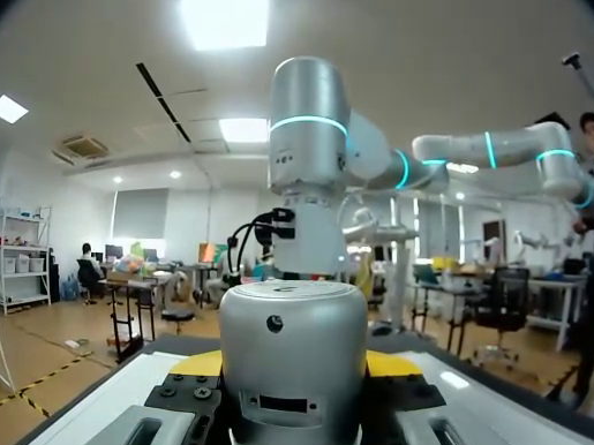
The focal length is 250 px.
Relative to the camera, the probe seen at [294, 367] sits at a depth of 6cm.
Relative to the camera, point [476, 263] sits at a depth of 357cm.
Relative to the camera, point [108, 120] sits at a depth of 227cm.
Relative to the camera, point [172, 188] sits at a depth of 465cm.
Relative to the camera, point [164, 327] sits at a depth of 255cm.
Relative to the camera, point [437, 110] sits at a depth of 227cm.
